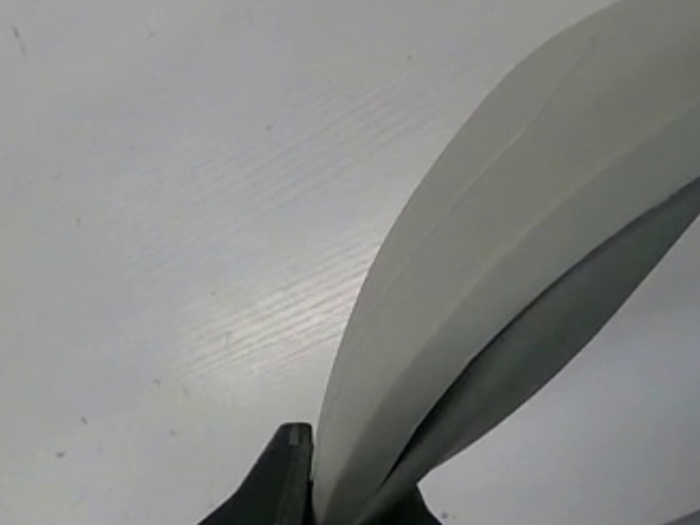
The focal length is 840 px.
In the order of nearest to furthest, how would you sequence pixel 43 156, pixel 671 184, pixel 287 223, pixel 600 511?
pixel 671 184 < pixel 600 511 < pixel 287 223 < pixel 43 156

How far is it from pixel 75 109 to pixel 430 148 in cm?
19.4

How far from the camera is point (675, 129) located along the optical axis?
73 millimetres

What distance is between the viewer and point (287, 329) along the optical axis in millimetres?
436

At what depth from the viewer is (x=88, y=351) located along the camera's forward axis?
1.526 feet

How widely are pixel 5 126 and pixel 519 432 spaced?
1.057 ft

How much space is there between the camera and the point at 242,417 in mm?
443

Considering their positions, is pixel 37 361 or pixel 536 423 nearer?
pixel 536 423

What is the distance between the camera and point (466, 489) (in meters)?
0.41

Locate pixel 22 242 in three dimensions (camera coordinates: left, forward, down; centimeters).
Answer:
(18.1, 47.4, -1.0)

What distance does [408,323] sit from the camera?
0.290 ft

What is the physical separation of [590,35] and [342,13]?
1.158 ft

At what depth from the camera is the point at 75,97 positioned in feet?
1.52

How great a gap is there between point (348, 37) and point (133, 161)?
13.1 cm

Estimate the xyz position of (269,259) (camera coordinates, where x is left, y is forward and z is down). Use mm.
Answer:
(41, 438, -1)

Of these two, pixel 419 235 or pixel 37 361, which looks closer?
pixel 419 235

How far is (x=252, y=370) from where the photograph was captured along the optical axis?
1.448 feet

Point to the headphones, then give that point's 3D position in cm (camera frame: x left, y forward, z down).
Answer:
(551, 154), at (-1.9, 8.2, -1.0)
